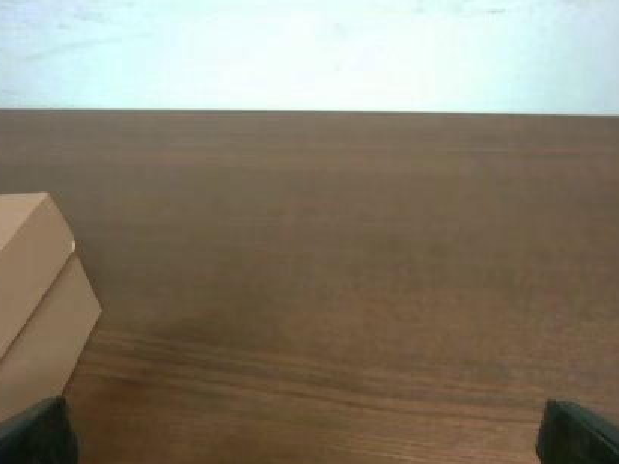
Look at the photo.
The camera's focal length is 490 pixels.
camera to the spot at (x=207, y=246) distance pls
Approx. 41 cm.
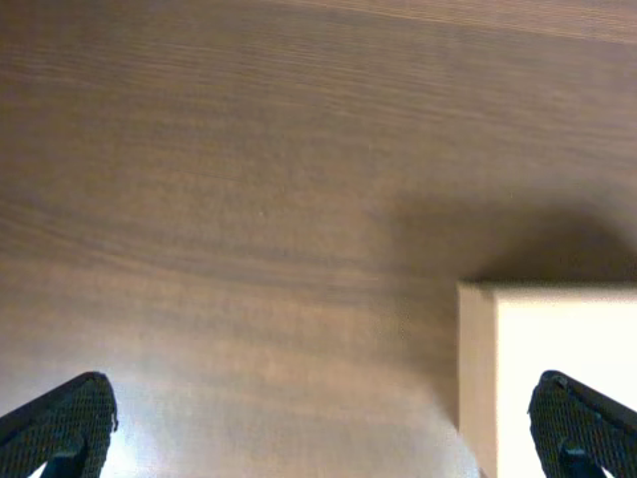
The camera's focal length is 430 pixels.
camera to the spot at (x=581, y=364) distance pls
Approx. 29 cm.
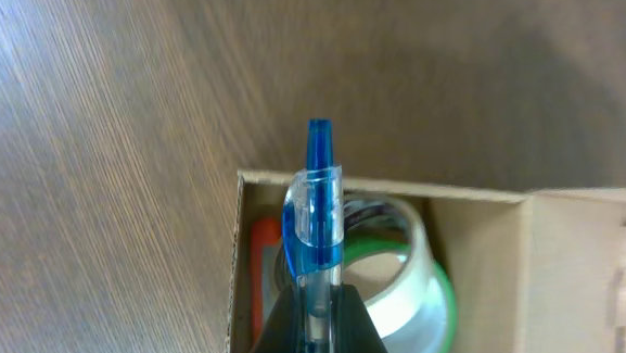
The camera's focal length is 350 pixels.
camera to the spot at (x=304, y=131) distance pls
Approx. 25 cm.
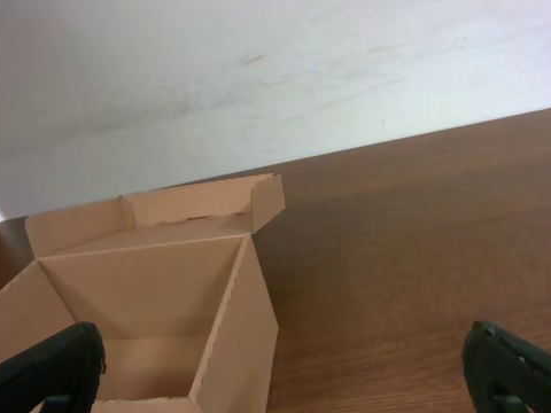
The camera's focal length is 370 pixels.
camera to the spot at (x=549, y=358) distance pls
Approx. 7 cm.
